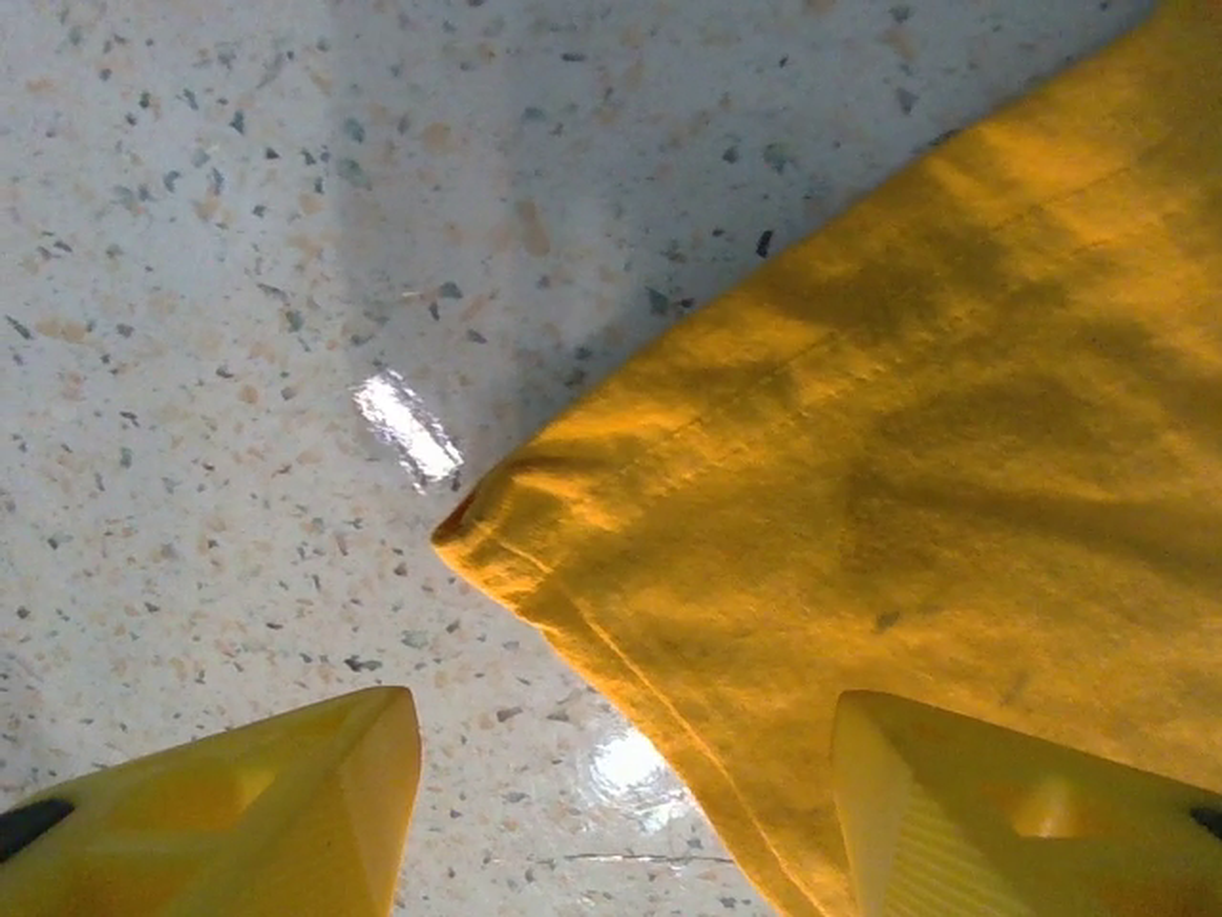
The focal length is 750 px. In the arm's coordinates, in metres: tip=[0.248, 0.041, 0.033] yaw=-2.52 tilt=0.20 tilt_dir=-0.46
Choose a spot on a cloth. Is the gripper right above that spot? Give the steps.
Cloth: at (919, 469)
Going straight down, the gripper lands at: (635, 638)
Offset right in the picture ≈ 0.039 m
Offset up in the picture ≈ 0.029 m
Picture right, in the arm's axes = (cos(yaw), sin(yaw)) = (cos(-2.52), sin(-2.52)) = (-0.813, -0.582)
Picture up, in the arm's axes = (-sin(yaw), cos(yaw)) = (0.582, -0.813)
Move = offset right × picture right + offset up × picture up = 0.039 × (-0.813, -0.582) + 0.029 × (0.582, -0.813) = (-0.015, -0.046) m
New position = tip + move = (0.248, 0.041) + (-0.015, -0.046) = (0.233, -0.005) m
Length of the move = √((-0.015)² + (-0.046)²) = 0.048 m
Lined up (within 0.02 m)? 0.048 ≥ 0.02, so no
